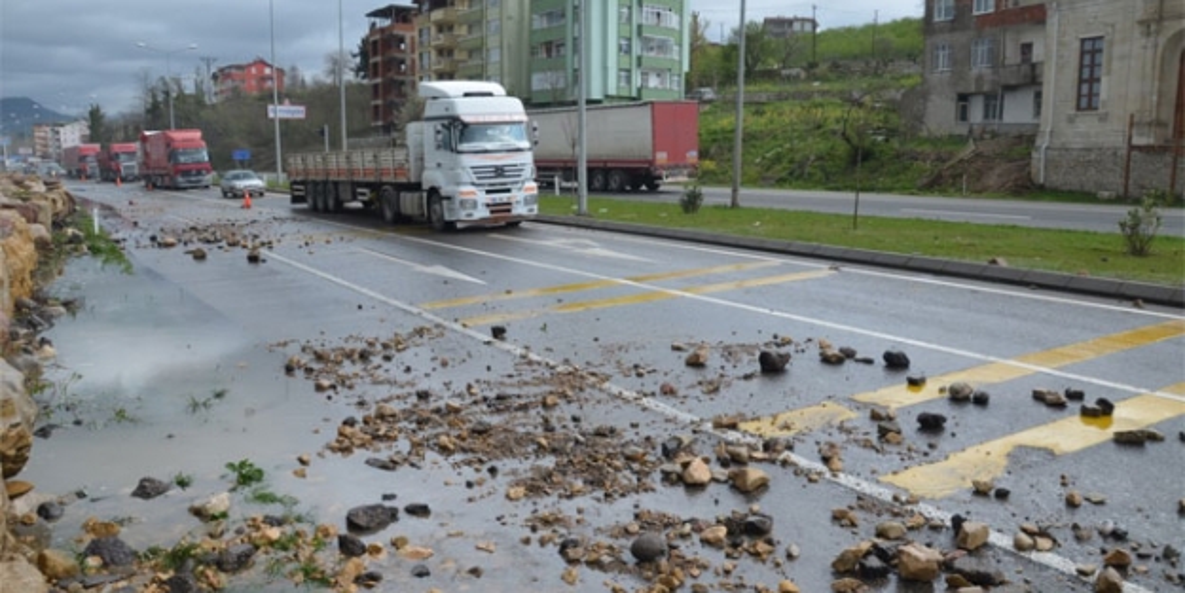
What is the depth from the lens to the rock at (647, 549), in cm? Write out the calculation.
Edges: (630, 547), (668, 547)
Actual size across the line of sight ≈ 19.1 cm
Size in pixels = 668 - 630 = 38 px
Focal length ≈ 980 px
Depth = focal length · actual size / size in pixels = 980 · 19.1 / 38 = 492.6 cm
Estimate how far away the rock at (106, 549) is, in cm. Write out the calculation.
Edges: (89, 541), (134, 560)
Actual size across the line of sight ≈ 25.4 cm
Size in pixels = √((134 - 89)² + (560 - 541)²) = 49 px
Depth = focal length · actual size / size in pixels = 980 · 25.4 / 49 = 508.0 cm
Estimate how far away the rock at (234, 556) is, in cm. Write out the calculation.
Edges: (215, 563), (257, 550)
Actual size across the line of sight ≈ 21.7 cm
Size in pixels = √((257 - 215)² + (563 - 550)²) = 44 px
Depth = focal length · actual size / size in pixels = 980 · 21.7 / 44 = 483.3 cm
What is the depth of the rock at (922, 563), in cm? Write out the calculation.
Edges: (896, 561), (942, 561)
Actual size across the line of sight ≈ 21.7 cm
Size in pixels = 942 - 896 = 46 px
Depth = focal length · actual size / size in pixels = 980 · 21.7 / 46 = 462.3 cm
